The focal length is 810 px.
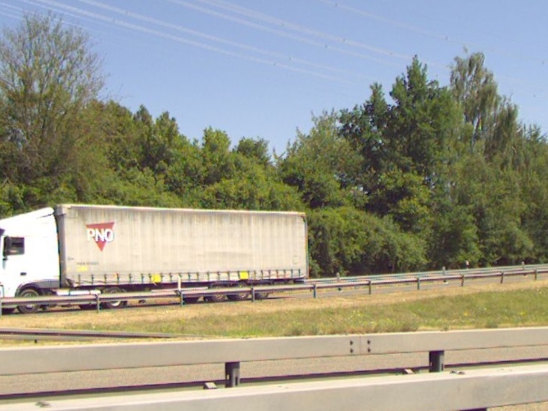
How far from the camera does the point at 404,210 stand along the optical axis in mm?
60998

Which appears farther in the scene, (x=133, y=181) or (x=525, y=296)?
(x=133, y=181)

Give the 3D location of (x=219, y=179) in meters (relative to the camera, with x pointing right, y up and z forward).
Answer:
(-3.43, 1.49, 49.32)

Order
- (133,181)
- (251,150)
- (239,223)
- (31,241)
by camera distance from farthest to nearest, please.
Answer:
(251,150) → (133,181) → (239,223) → (31,241)

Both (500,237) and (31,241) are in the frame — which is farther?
(500,237)

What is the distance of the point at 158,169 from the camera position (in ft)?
157

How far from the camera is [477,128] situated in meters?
73.9

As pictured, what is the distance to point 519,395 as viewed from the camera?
3939mm

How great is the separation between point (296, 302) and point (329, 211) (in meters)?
20.7

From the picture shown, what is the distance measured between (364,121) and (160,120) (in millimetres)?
21624

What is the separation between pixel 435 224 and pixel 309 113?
43.7ft

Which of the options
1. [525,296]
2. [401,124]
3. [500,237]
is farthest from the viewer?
[500,237]

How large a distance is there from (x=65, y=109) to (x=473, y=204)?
1469 inches

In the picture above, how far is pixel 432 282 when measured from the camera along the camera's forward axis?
1786 inches

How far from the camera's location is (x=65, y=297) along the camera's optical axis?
30.0 m

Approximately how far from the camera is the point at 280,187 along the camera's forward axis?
2078 inches

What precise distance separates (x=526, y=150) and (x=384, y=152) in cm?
1461

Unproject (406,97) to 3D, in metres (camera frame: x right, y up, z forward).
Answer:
(10.25, 8.00, 64.45)

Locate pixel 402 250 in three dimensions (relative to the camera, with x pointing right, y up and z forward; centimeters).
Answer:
(918, -319, 5874)

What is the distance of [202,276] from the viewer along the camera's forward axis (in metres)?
36.9

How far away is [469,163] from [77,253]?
43.1 meters

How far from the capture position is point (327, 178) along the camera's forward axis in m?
59.5
